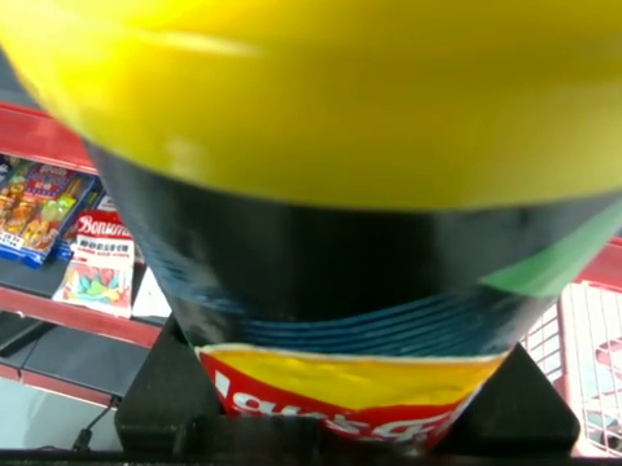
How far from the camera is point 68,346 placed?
3.249ft

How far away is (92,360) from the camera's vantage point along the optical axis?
38.39 inches

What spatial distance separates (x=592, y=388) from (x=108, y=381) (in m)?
0.921

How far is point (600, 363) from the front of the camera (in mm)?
462

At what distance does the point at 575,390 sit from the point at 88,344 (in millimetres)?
976

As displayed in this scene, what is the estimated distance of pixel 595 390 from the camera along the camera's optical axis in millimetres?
456

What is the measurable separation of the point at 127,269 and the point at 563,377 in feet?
1.936

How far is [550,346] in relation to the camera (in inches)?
20.12

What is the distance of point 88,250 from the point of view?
2.179 feet

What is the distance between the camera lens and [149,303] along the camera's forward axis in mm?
648

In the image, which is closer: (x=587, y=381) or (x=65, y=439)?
(x=587, y=381)

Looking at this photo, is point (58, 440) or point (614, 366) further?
point (58, 440)

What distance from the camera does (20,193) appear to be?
709 millimetres

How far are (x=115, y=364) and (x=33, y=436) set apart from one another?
0.248 metres

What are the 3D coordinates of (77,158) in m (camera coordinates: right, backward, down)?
(-0.177, -0.313, -0.056)

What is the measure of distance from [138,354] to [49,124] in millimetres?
810

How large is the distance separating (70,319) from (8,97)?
0.455m

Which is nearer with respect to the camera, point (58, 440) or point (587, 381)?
point (587, 381)

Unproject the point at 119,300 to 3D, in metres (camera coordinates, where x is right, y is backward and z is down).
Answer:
(-0.296, -0.646, 0.106)

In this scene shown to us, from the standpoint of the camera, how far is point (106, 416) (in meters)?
0.977

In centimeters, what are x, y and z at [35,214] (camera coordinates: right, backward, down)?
(-46.3, -69.1, -3.1)
